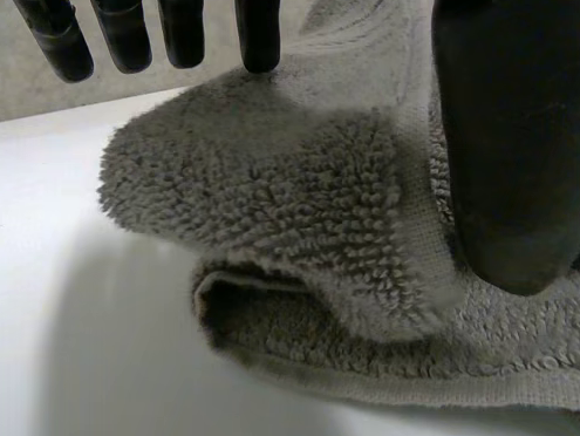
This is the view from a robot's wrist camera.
viewer distance to the spot at pixel (60,92) (cm): 56.7
depth at the spot at pixel (295,18) (cm): 62.1
range the spot at pixel (19,48) to the spot at pixel (334,15) (cm): 48.1
lens-to-spot at pixel (19,48) distance (cm): 53.3
farther from lens, the spot at pixel (383,4) or the spot at pixel (96,35): spot at pixel (96,35)
camera distance difference the spot at pixel (148,27) vs the spot at pixel (334,15) (cm): 34.5
